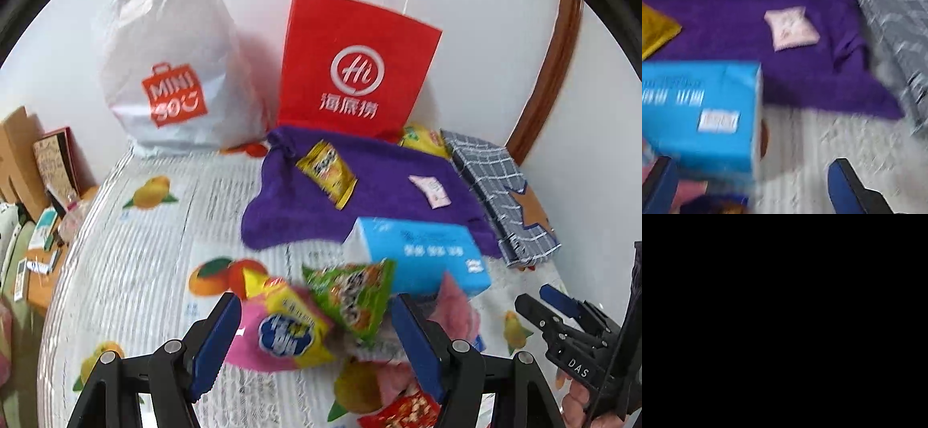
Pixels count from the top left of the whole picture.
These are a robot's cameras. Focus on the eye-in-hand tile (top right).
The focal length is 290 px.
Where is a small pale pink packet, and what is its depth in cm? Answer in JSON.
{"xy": [791, 30], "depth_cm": 32.8}
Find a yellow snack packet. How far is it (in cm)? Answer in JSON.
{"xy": [645, 27], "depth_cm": 32.8}
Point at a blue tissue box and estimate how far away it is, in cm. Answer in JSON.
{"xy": [676, 116], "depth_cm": 19.6}
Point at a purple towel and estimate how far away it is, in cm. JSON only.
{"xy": [728, 37], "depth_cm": 34.7}
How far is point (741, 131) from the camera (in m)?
0.186
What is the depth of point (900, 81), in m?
0.262
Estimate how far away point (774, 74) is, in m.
0.250
